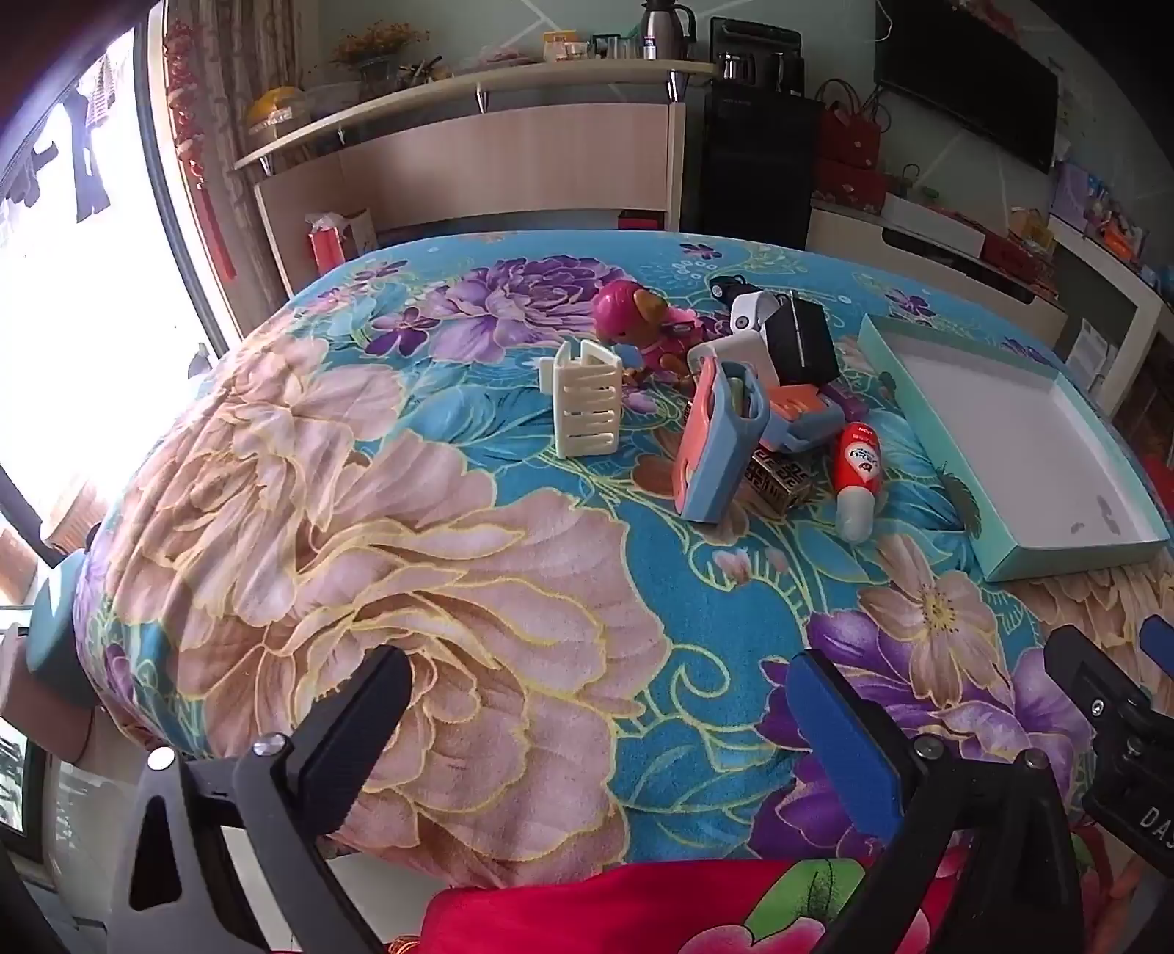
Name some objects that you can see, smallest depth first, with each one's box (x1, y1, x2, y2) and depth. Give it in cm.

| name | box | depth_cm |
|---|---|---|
| blue and orange stapler | [673, 355, 770, 523] | 15.0 |
| red glue bottle | [832, 422, 882, 544] | 19.3 |
| white plastic basket | [539, 340, 623, 459] | 19.6 |
| pink toy figure | [593, 280, 702, 382] | 22.3 |
| red handbag | [814, 158, 887, 214] | 103.1 |

